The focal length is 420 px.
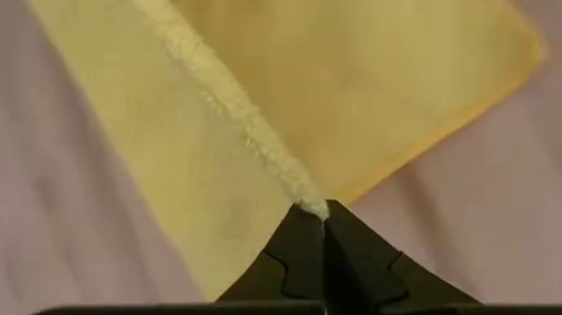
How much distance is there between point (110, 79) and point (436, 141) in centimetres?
15.4

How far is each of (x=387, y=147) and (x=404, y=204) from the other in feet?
0.08

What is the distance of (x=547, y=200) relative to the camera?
15.9 centimetres

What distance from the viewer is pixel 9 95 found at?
0.23m

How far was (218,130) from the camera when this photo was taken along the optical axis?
19.1 cm

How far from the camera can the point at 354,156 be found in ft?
0.57

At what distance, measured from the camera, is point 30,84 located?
222mm

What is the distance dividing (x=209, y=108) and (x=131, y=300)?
10.9 cm

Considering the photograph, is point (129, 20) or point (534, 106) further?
point (129, 20)

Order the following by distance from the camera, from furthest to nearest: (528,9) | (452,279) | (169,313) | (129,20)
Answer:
(129,20) → (452,279) → (528,9) → (169,313)

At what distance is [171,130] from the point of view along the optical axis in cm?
20.0

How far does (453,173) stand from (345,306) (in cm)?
10.7

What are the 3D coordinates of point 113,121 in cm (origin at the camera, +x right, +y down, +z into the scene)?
(-8.3, -1.8, 21.0)

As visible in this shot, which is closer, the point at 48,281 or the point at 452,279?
the point at 452,279

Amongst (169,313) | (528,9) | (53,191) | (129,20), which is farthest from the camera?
(53,191)

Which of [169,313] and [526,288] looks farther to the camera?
[526,288]

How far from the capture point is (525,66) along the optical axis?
15.5cm

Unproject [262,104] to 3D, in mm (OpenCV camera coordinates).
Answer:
(-8, -23, 182)

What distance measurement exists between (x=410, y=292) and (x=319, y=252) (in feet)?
0.06

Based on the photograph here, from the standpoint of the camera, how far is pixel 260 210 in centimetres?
19.0

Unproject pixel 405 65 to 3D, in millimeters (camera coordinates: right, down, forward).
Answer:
(49, -36, 164)

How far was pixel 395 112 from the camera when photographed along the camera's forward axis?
0.17 m

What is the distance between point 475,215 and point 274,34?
0.11 meters
